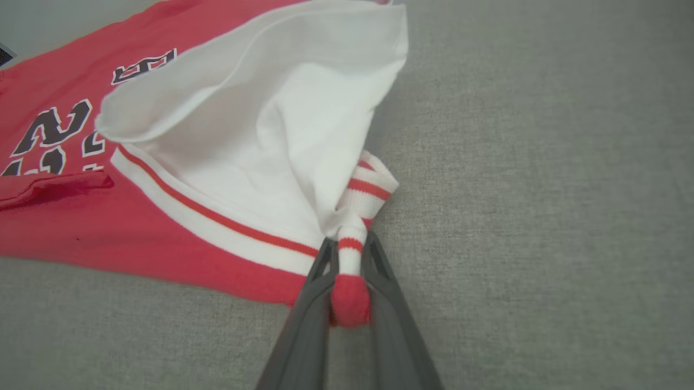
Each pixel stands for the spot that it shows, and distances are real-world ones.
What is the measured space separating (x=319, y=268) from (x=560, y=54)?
14.7cm

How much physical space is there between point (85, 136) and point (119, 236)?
93 mm

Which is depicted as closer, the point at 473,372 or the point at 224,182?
the point at 473,372

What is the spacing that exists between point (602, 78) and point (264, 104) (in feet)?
0.482

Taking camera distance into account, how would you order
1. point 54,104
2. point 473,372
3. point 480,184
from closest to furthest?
1. point 473,372
2. point 480,184
3. point 54,104

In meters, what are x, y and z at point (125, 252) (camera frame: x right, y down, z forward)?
(-0.108, 0.018, 0.128)

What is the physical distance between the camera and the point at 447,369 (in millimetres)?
86

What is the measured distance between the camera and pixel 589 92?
109 mm

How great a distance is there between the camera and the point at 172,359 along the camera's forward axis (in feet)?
0.356

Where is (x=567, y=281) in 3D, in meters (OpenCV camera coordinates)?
(0.074, 0.022, 0.087)

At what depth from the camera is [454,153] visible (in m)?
0.112

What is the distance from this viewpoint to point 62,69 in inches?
8.31

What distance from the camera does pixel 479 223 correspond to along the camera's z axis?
0.327 feet

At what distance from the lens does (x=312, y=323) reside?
0.211 feet

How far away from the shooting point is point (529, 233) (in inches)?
3.74

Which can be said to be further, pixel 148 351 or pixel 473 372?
pixel 148 351

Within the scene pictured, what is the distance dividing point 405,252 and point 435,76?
0.292ft

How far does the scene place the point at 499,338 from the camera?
0.282 feet

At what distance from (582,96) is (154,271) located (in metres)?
0.206

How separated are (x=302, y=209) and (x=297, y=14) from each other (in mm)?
73

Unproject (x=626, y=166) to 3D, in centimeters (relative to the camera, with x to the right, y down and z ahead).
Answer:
(10.5, -1.9, 9.5)

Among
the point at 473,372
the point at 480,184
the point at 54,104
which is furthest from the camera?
the point at 54,104

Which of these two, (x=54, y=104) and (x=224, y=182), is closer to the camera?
(x=224, y=182)
